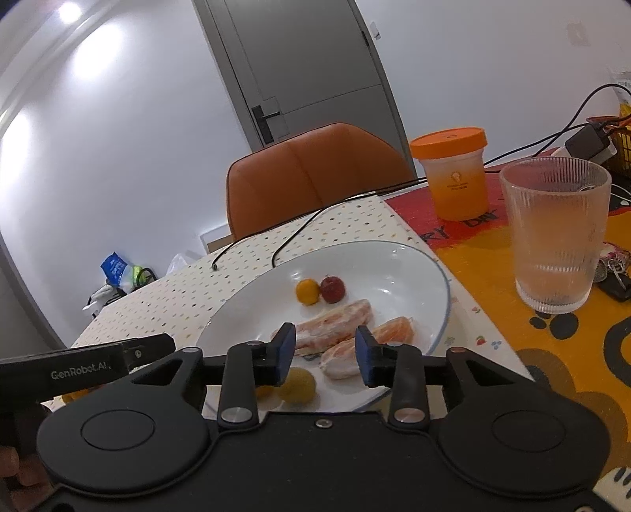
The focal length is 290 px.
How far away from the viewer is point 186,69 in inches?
51.75

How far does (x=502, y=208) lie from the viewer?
330 millimetres

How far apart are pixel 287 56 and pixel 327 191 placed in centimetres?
118.0

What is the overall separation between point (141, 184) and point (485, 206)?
1.870 m

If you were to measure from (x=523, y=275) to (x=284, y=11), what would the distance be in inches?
71.62

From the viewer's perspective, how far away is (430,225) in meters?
0.361

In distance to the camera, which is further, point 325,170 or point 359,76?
point 359,76

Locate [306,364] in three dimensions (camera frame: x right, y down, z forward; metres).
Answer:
(-0.013, 0.078, 0.213)

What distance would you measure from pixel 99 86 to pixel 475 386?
224.2 centimetres

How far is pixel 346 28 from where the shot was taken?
1.302m

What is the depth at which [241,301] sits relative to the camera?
0.917ft

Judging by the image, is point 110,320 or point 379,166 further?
point 379,166

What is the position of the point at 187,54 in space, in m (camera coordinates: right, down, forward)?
(-0.800, -1.209, 1.272)

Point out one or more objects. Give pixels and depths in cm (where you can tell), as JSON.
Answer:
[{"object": "ribbed glass", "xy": [556, 236]}, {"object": "peeled citrus segments", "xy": [335, 329], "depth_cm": 21.1}, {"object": "orange-lidded jar", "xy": [453, 173], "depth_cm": 31.2}]

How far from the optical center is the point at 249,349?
9.2 centimetres

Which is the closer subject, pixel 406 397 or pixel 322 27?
pixel 406 397

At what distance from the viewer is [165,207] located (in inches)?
64.53

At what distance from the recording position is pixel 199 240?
1.748m
